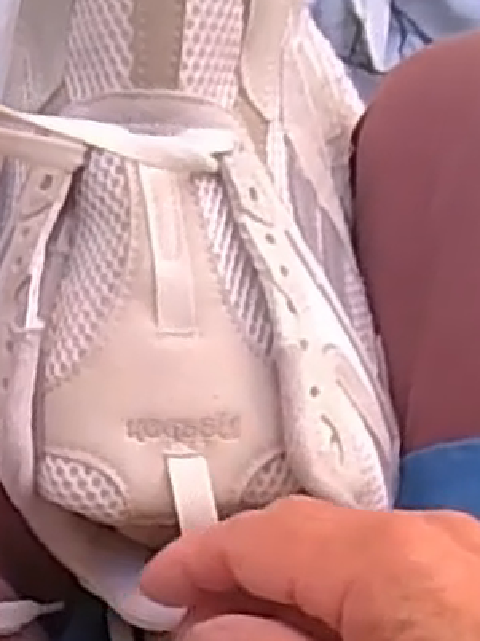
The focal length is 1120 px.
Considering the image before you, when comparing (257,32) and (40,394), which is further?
(257,32)

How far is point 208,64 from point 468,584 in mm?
161

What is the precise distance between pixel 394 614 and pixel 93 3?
186 millimetres

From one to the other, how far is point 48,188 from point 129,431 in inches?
2.80

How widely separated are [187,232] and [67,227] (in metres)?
0.037

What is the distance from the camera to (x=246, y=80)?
33.3 centimetres

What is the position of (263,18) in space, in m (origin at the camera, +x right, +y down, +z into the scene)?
(0.006, -0.087, 0.333)

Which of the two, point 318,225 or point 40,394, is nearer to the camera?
point 40,394

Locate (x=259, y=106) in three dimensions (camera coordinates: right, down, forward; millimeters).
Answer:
(5, -62, 335)

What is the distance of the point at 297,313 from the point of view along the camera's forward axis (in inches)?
12.28

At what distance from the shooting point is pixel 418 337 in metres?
0.348

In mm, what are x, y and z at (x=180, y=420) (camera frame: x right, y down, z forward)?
(-16, 27, 299)

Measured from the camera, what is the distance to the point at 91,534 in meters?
0.335

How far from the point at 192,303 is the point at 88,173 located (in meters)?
0.048

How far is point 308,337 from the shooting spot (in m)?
0.312

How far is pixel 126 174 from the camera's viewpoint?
0.305 m

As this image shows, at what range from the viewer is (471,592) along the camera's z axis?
0.236 metres

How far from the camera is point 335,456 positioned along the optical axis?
0.309 meters

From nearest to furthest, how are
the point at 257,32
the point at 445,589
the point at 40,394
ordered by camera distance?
the point at 445,589
the point at 40,394
the point at 257,32

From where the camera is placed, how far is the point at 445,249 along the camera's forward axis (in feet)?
1.139

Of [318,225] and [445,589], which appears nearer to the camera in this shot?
[445,589]

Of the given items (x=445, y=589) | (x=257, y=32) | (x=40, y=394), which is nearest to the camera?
(x=445, y=589)

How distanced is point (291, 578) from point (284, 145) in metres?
0.142
